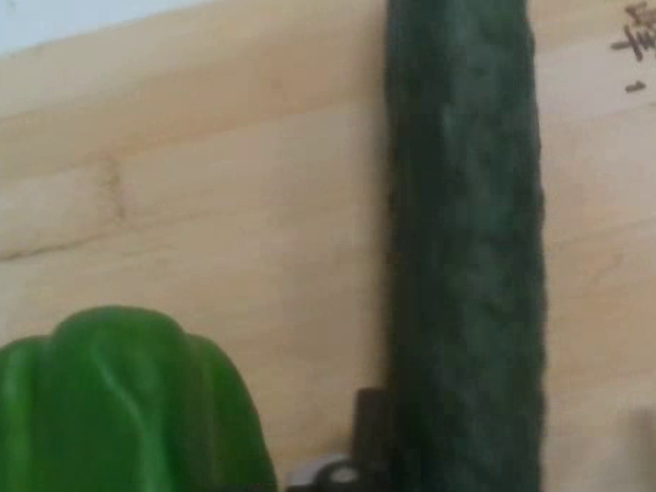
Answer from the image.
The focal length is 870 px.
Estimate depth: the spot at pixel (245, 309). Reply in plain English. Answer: The spot at pixel (245, 309) is at a depth of 0.245 meters.
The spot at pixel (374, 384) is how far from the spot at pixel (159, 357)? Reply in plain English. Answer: The real-world distance between the spot at pixel (159, 357) and the spot at pixel (374, 384) is approximately 0.063 meters.
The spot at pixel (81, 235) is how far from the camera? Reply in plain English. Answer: The spot at pixel (81, 235) sits 0.262 meters from the camera.
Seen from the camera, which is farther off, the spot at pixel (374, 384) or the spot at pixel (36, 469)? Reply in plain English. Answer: In this photo, of the spot at pixel (374, 384) and the spot at pixel (36, 469), the more distant one is the spot at pixel (374, 384).
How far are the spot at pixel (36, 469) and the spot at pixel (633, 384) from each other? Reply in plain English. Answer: The distance separating the spot at pixel (36, 469) and the spot at pixel (633, 384) is roughly 0.142 meters.
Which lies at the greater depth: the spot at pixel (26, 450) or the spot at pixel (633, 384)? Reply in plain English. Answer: Between the spot at pixel (633, 384) and the spot at pixel (26, 450), the one that lies farther from the camera is the spot at pixel (633, 384).
